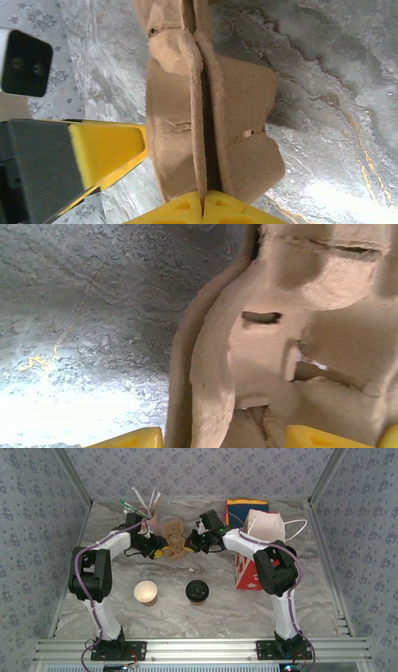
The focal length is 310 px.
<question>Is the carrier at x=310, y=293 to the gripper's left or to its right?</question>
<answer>Right.</answer>
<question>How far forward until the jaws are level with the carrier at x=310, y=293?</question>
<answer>1.9cm.</answer>
